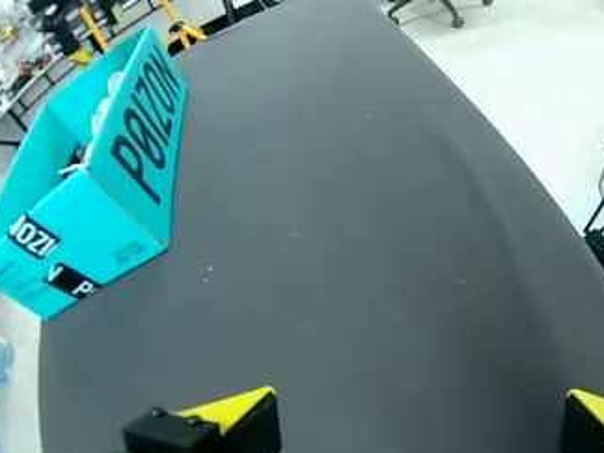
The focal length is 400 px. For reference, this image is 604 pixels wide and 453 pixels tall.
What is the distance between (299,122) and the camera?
0.518 m

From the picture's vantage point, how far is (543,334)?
0.257 meters

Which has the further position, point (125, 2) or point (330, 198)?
point (125, 2)

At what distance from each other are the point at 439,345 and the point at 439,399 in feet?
0.147

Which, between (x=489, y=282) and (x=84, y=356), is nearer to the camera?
(x=489, y=282)

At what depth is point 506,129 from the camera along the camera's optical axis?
1.347m

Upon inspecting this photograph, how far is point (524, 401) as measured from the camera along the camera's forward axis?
236 mm

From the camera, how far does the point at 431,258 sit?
13.16 inches

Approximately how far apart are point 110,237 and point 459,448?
0.424 metres

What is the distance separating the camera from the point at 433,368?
11.05 inches

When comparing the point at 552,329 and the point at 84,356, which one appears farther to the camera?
the point at 84,356

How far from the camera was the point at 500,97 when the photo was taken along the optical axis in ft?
4.782

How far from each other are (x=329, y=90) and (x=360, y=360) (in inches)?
15.06

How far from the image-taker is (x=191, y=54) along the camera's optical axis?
33.12 inches

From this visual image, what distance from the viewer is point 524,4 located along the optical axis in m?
1.878

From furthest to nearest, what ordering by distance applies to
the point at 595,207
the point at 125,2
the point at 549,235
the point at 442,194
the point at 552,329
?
the point at 125,2 > the point at 595,207 > the point at 442,194 > the point at 549,235 > the point at 552,329

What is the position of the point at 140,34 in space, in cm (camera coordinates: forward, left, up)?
(62.4, 32.1, 34.7)

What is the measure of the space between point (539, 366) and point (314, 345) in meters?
0.189

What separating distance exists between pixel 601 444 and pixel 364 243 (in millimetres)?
311

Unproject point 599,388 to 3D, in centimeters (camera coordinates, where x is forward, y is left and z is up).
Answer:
(21.4, -21.7, -12.3)

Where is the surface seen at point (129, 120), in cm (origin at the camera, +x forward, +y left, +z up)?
(46.9, 23.4, 13.8)

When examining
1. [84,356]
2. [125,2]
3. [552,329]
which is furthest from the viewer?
[125,2]

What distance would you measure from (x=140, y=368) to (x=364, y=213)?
298 millimetres
